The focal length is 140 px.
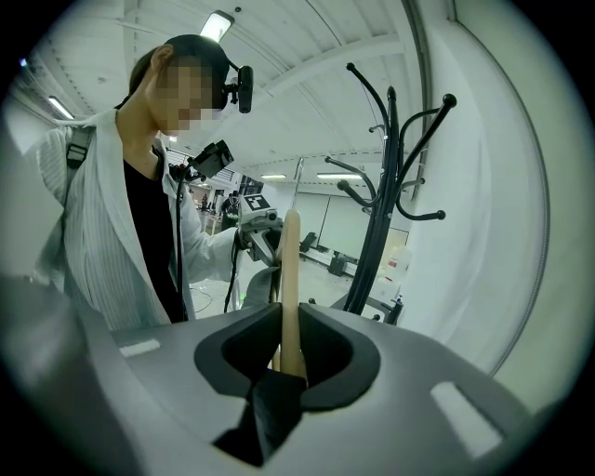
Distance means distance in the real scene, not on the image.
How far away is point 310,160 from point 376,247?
3535 mm

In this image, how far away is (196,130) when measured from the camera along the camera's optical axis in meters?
2.470

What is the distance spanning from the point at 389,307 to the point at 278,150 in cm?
371.3

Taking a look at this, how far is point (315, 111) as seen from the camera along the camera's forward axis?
161.9 centimetres

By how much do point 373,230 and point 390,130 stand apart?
253 mm

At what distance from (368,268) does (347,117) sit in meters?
2.263

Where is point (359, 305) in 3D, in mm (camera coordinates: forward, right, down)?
(312, 155, 171)

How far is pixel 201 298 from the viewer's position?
1.763m

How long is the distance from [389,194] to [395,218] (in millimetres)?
4002

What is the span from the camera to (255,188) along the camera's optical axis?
549.9 cm

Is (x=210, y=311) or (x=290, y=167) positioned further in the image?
(x=290, y=167)

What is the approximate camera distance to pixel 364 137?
74.73 inches

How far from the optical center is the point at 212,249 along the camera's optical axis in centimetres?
35.8

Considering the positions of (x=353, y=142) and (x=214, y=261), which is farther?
(x=353, y=142)

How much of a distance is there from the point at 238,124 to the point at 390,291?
3.806 meters

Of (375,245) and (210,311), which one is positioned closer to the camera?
(375,245)

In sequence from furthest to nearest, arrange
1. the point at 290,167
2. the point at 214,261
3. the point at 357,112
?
1. the point at 290,167
2. the point at 357,112
3. the point at 214,261

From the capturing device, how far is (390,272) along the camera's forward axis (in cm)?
153.5

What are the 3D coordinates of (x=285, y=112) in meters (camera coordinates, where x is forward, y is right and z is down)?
(1.763, -0.172, -1.938)

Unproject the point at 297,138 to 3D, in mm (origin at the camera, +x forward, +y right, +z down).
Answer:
(2481, 20, -1973)

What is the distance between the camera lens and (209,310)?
5.351 feet

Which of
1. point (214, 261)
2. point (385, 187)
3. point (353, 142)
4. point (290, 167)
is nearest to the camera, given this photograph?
point (385, 187)

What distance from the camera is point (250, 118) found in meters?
2.035
